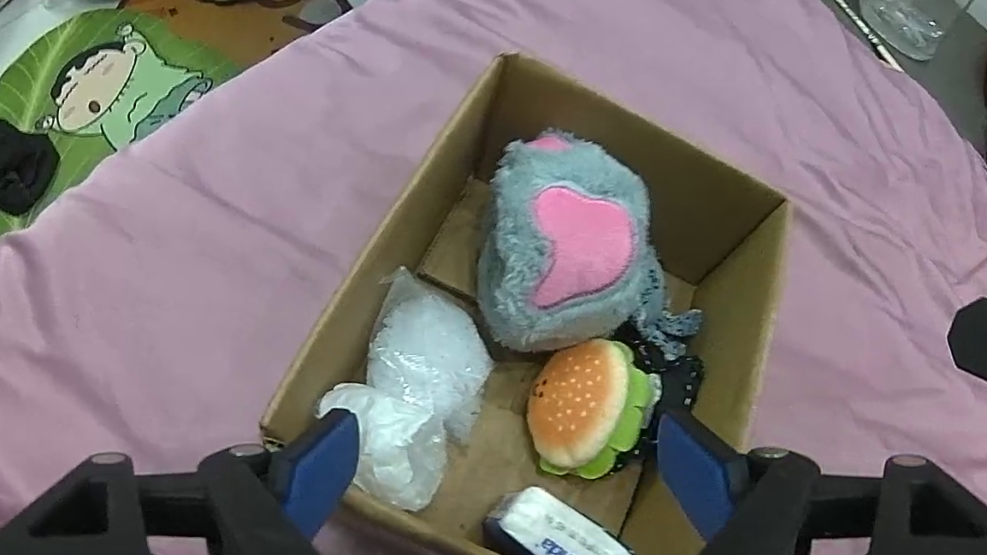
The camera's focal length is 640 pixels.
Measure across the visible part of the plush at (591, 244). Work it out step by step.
Physical span ≈ 8.2 cm
Edges: (587, 339), (597, 146)
Span in pixels = √((597 − 587)² + (339 − 146)²) = 193 px
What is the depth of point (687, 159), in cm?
27.6
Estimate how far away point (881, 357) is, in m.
0.350
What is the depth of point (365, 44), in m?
0.369
